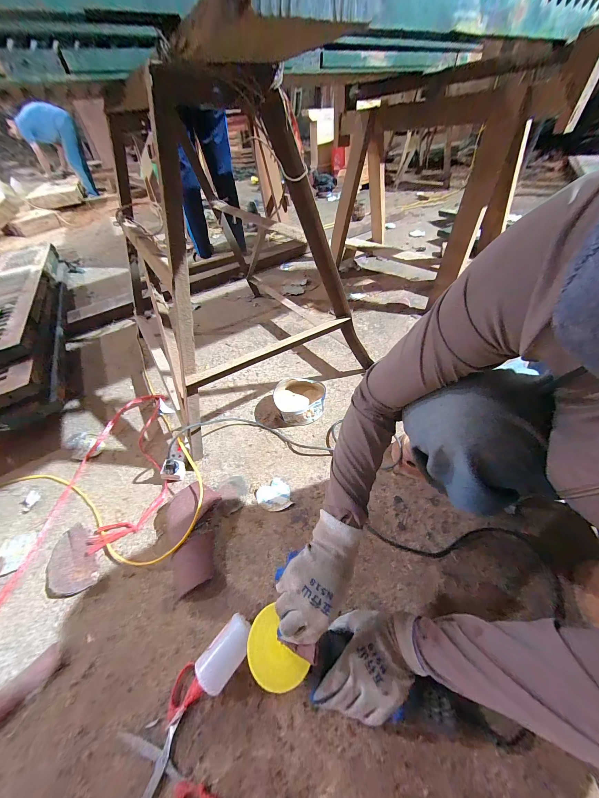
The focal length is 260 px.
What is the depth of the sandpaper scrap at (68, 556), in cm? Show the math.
Edges: (72, 527), (71, 596)
Actual size ≈ 14.7 cm
Size in pixels = √((72 − 71)² + (596 − 527)²) = 69 px
Distance = focal length × actual size / size in pixels = 260 × 14.7 / 69 = 55.4 cm
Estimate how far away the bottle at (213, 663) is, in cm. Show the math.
Edges: (250, 629), (166, 718)
Actual size ≈ 19.7 cm
Size in pixels = √((250 − 166)² + (718 − 629)²) = 122 px
Distance = focal length × actual size / size in pixels = 260 × 19.7 / 122 = 42.0 cm
